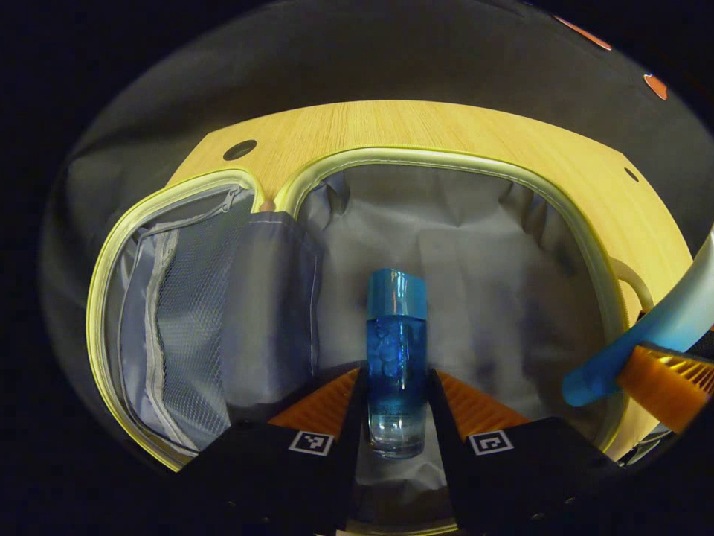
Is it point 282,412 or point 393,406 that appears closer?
point 282,412

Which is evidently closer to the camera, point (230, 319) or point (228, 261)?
point (230, 319)

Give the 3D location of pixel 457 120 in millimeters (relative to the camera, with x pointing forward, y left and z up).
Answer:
(313, -160, 294)

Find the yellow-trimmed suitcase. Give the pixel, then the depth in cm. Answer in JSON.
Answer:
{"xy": [575, 222], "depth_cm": 12.1}

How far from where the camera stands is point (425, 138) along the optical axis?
0.954 ft

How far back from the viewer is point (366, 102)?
1.148 feet

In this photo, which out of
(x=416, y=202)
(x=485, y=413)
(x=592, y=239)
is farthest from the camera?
(x=416, y=202)

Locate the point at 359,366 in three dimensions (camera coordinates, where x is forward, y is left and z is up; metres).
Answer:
(0.147, 0.000, -0.074)

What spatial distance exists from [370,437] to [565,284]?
193 mm

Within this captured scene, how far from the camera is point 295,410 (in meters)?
0.088

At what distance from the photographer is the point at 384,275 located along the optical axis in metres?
0.143

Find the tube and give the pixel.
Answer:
[665, 327]

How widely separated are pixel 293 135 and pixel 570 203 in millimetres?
377

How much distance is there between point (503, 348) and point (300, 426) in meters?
0.149

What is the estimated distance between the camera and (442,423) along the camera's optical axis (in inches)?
2.97

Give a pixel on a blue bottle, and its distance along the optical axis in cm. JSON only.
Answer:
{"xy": [396, 349], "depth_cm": 12.8}

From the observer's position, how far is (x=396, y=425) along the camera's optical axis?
0.344ft

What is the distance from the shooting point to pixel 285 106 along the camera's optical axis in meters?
0.343

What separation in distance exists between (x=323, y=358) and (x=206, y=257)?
0.126 metres

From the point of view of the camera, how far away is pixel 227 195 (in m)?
0.184
